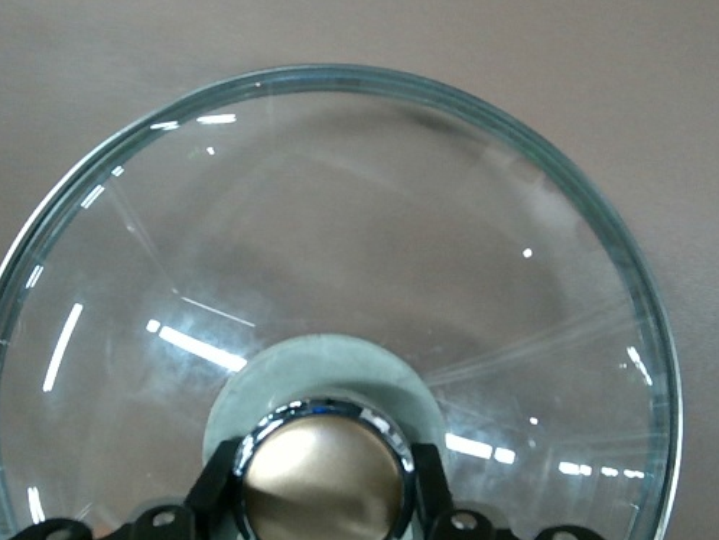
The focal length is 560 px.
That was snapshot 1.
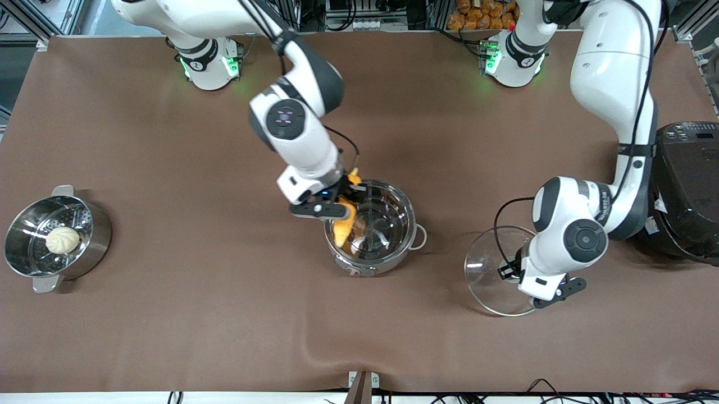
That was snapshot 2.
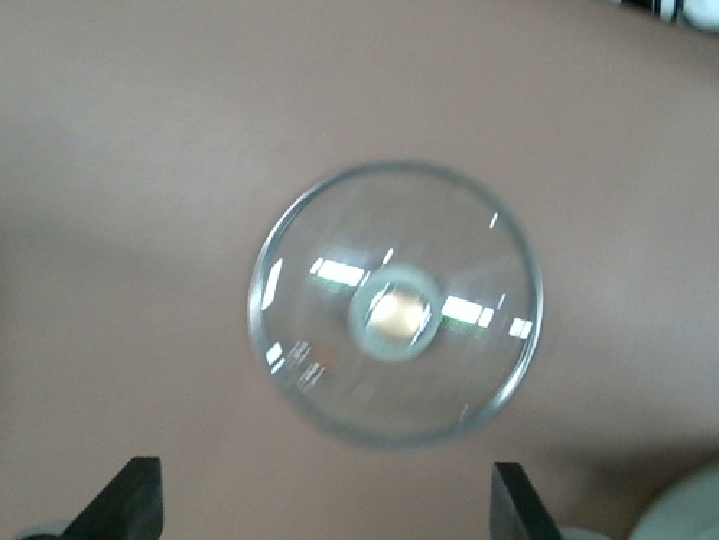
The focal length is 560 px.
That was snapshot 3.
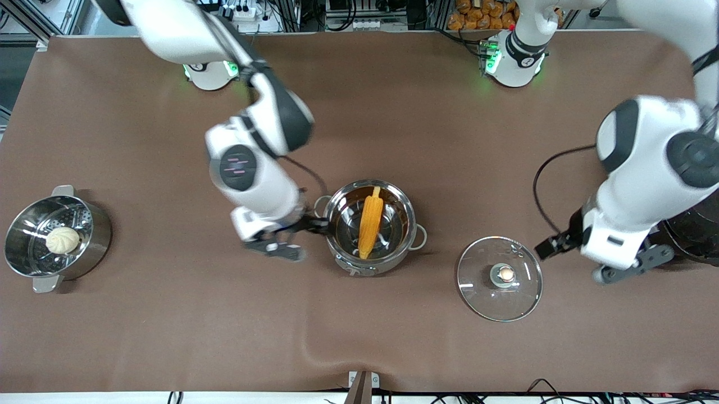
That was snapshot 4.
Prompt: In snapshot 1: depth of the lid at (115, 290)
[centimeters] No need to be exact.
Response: 21

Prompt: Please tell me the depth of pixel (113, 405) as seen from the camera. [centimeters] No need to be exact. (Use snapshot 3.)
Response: 48

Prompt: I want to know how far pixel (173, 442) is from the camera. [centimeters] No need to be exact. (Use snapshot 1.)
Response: 23

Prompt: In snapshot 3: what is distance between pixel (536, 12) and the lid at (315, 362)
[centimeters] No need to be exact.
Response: 34

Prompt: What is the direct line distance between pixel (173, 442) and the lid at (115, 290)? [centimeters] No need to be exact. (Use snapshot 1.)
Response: 7

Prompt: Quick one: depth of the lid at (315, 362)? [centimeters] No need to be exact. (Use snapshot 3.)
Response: 47

